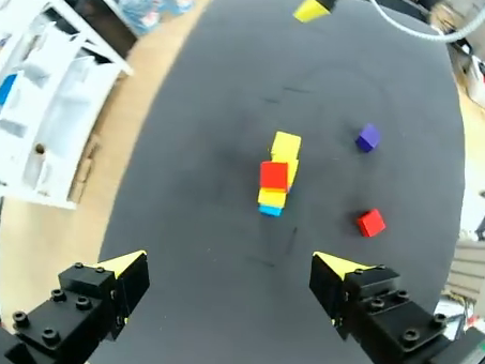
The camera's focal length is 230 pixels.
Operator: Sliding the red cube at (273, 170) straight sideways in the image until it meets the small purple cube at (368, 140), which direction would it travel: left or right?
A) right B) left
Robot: A
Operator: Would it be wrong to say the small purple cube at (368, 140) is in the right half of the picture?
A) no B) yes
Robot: A
